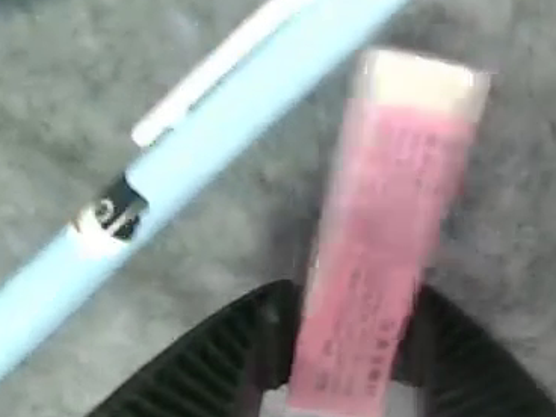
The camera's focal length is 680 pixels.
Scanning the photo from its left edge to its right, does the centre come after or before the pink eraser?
before
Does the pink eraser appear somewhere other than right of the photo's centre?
no
